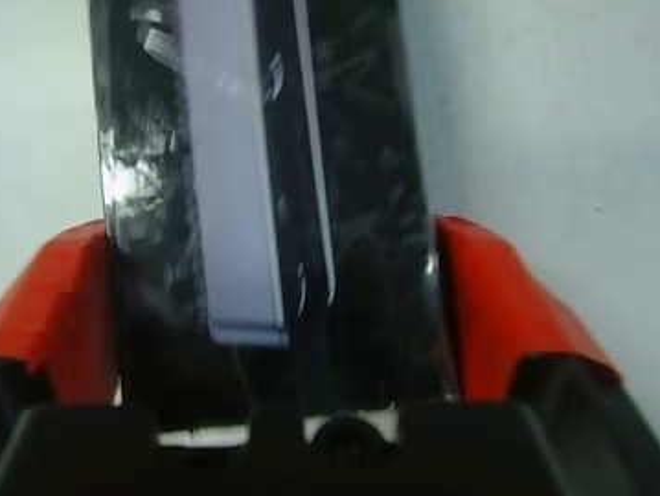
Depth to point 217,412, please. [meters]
about 0.099 meters

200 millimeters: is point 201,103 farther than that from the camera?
nope

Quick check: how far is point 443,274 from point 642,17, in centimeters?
about 7.8 centimeters

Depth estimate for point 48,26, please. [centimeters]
about 14.7 centimeters

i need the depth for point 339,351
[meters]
about 0.101 meters

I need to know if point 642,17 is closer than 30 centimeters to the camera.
yep

